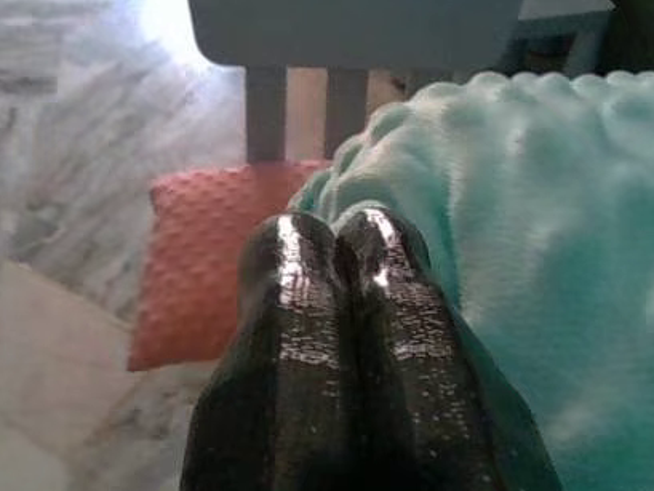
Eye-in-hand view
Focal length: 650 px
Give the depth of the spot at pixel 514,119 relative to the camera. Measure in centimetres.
13.5 centimetres
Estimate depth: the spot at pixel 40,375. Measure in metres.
0.992 metres
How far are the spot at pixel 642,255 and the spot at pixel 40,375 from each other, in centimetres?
103.0 centimetres
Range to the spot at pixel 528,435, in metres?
0.064 metres
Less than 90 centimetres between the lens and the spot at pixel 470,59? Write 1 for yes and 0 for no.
1
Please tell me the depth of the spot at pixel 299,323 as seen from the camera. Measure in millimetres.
70 millimetres
